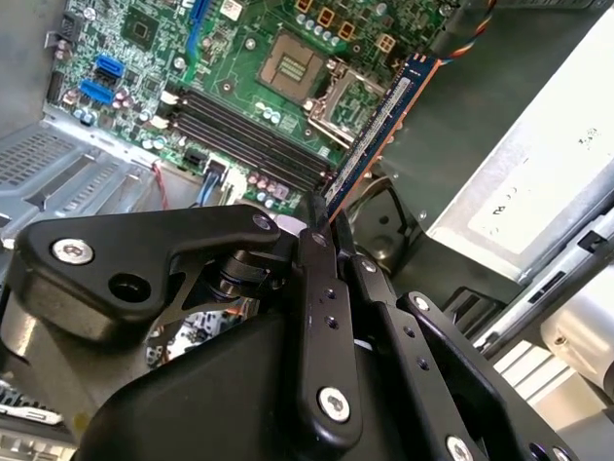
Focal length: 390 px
the ram at (376, 124) z-depth (cm) = 14.2
pixel (15, 65) camera distance (cm) = 24.1
pixel (415, 385) z-depth (cm) = 7.5
far object pixel (585, 310) vs pixel (340, 379) = pixel (585, 310)
closest between pixel (406, 15) and pixel (330, 285) = pixel (330, 285)
depth reading for pixel (87, 76) (cm) = 29.1
